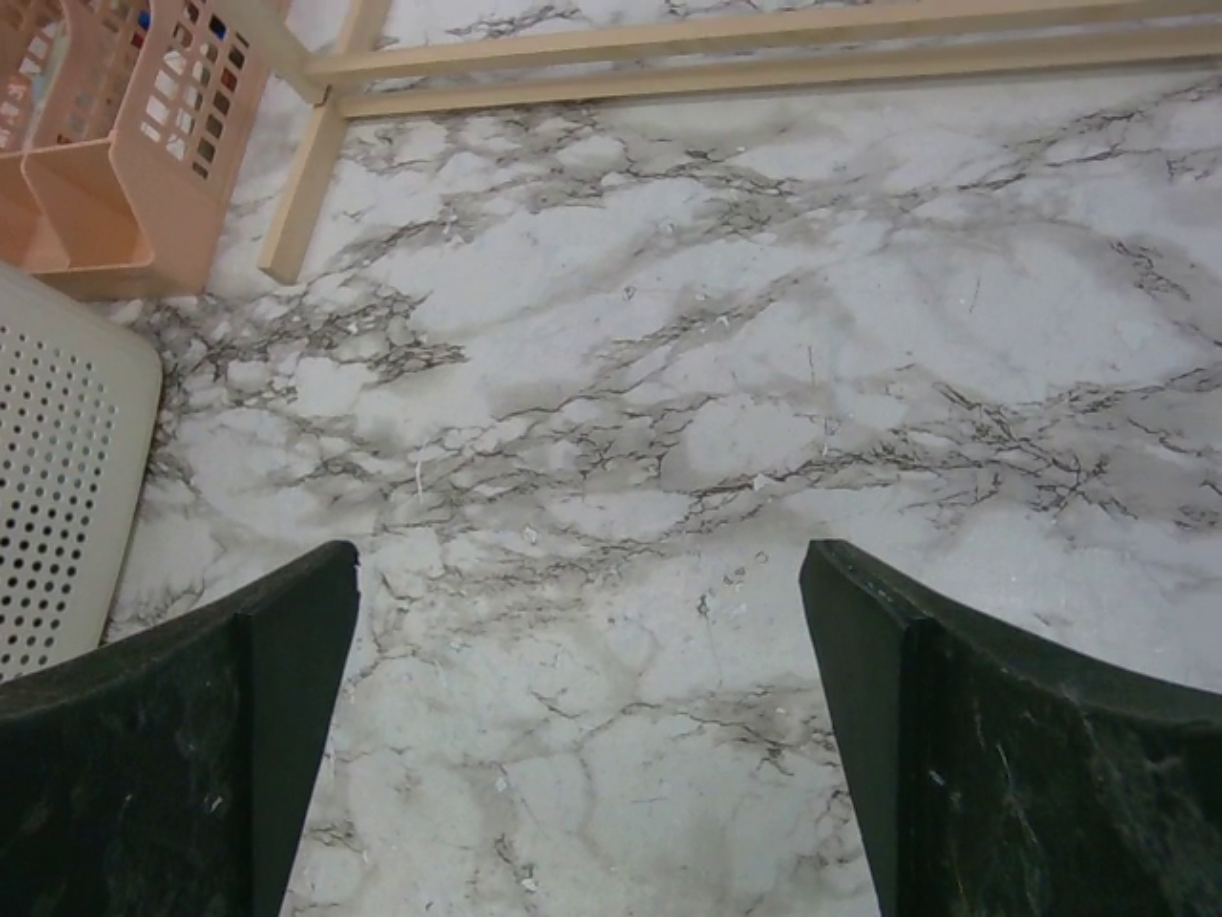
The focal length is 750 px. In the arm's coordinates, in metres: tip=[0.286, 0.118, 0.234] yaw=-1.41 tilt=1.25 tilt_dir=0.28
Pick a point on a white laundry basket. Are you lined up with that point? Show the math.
White laundry basket: at (79, 377)
Where the gripper would land if lowered straight down: (752, 657)
Gap right in the picture ≈ -0.384 m
Gap up in the picture ≈ 0.174 m
Picture right, in the arm's axes = (cos(yaw), sin(yaw)) = (cos(-1.41), sin(-1.41)) = (0.160, -0.987)
Picture up, in the arm's axes = (-sin(yaw), cos(yaw)) = (0.987, 0.160)
Move = gap right * picture right + gap up * picture up = -0.384 * (0.160, -0.987) + 0.174 * (0.987, 0.160) = (0.110, 0.407) m
Goal = tip + move = (0.286, 0.118) + (0.110, 0.407) = (0.396, 0.525) m
Distance to move = sqrt(0.110^2 + 0.407^2) = 0.422 m
Lined up (within 0.02 m)? 0.422 >= 0.02, so no
